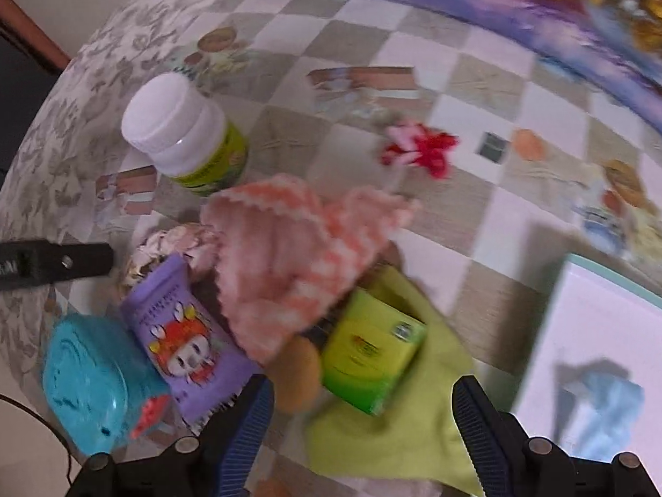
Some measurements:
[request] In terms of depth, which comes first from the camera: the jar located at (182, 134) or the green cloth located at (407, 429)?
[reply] jar
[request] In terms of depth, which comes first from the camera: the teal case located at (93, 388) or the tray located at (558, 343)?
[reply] teal case
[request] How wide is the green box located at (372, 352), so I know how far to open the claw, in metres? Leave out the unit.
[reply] 0.051
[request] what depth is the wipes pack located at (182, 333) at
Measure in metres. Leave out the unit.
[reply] 0.187
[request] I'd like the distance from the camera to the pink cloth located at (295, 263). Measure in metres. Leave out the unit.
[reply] 0.191
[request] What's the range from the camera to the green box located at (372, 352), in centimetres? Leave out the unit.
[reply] 19.1
